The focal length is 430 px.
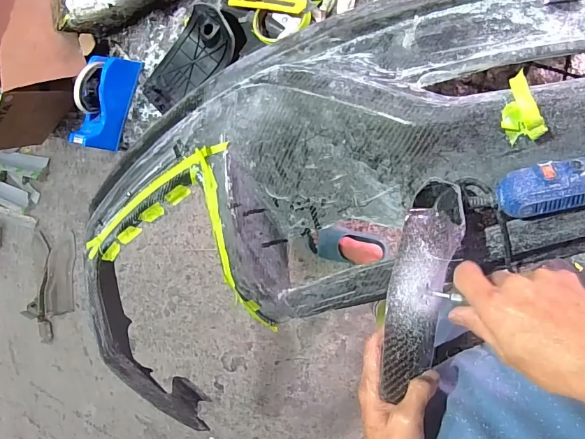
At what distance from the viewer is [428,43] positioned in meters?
0.421

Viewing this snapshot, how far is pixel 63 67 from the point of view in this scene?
65.7 centimetres

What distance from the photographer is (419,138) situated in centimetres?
39.6

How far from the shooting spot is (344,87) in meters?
0.421

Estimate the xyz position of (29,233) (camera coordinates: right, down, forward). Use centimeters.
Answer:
(-138.0, 2.4, 191.9)

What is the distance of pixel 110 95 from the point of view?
0.669 meters

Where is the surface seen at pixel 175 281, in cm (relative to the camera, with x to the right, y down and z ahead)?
(-45.8, 22.7, 161.4)

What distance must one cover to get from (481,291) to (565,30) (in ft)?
1.084

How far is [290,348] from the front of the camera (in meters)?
1.487

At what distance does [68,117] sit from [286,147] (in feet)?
1.905

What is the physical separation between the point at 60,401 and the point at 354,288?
7.363 feet

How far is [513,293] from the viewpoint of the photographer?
24.3 centimetres

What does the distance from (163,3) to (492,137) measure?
619 millimetres

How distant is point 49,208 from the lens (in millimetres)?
1895

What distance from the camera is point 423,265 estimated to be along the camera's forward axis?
33.5 centimetres

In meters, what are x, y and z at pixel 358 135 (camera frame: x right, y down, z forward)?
(0.065, -0.085, 0.426)

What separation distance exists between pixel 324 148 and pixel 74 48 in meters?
0.553
